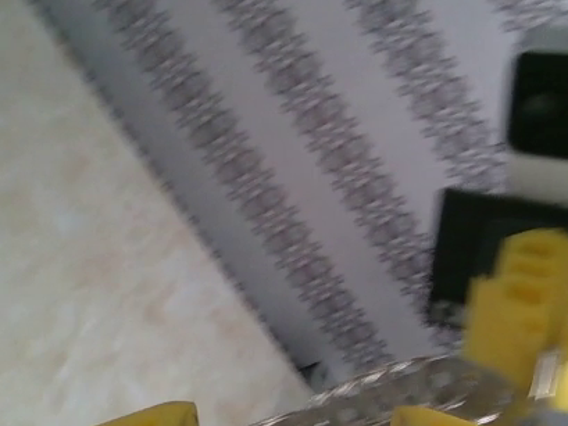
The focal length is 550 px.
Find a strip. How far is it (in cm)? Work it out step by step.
Position in the image: (171, 71)
Endpoints: (195, 148), (237, 120)
Size in the image = √((237 - 195)² + (148 - 120)²) = 50 px
Actual size ≈ 7.0 cm
Depth = focal length × actual size / size in the image = 550 × 7.0 / 50 = 77.0 cm
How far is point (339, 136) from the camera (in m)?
0.699
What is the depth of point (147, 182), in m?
0.672
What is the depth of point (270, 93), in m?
0.697
